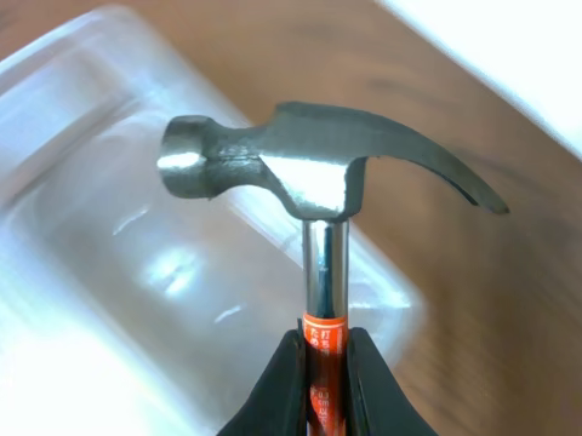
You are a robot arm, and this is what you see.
Is the camera more than 0.62 m away from the point at (461, 42)? Answer yes or no. no
quick q: the point at (230, 69) under 0.27 m from the cam? Answer yes or no. no
What is the distance between the camera and the point at (78, 208)? Answer in m. 0.356
Compute the depth of the point at (458, 46) in camera coordinates. Answer in m. 0.385
Between the point at (320, 181) and the point at (73, 110), which is further from where the shot was taken? point at (73, 110)
